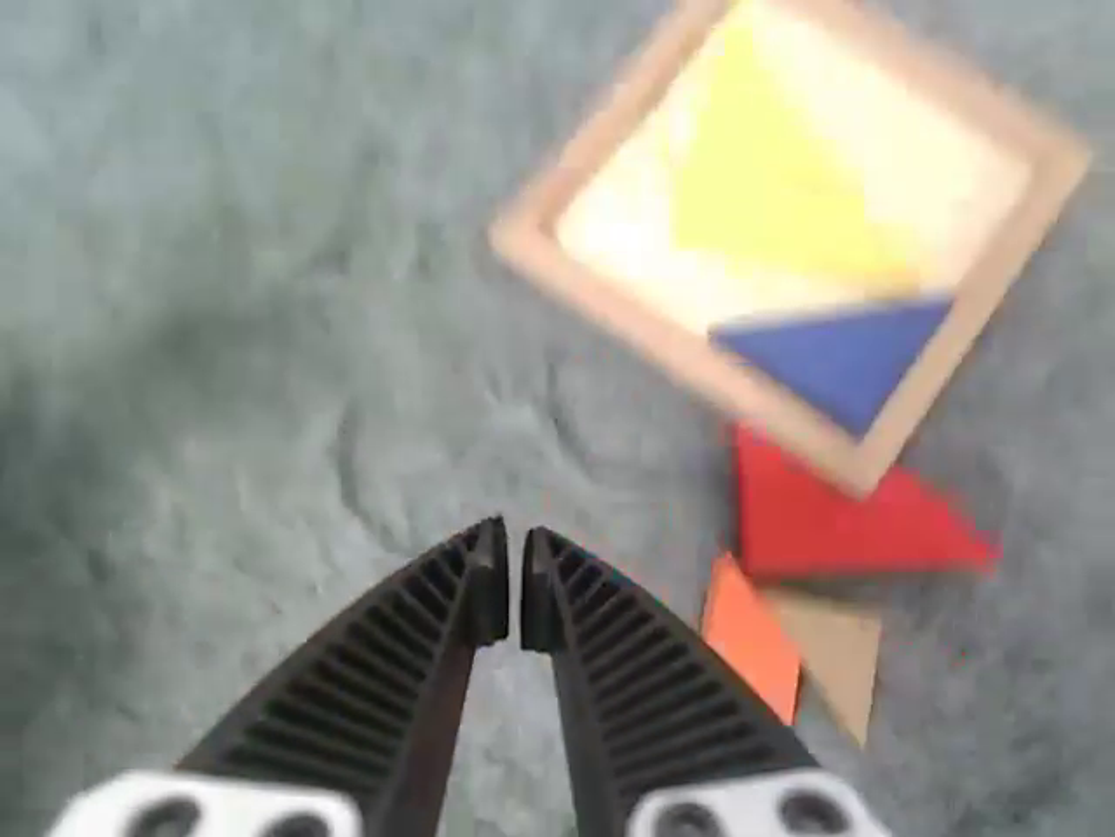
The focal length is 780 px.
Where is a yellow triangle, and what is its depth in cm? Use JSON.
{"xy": [784, 173], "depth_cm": 23.1}
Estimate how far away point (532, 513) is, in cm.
21.7
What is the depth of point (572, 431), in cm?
22.0
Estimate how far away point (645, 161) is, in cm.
23.1
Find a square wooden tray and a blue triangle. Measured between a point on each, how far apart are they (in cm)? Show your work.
Square wooden tray: at (575, 264), depth ~ 22.5 cm
Blue triangle: at (844, 360), depth ~ 22.3 cm
Offset in the image plane ~ 8.1 cm
Depth offset = 22.5 - 22.3 = 0.2 cm
Distance = sqrt(offset in the image plane**2 + depth offset**2) = sqrt(8.1**2 + 0.2**2) = 8.1 cm
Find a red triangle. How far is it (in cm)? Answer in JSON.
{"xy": [837, 517], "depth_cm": 21.0}
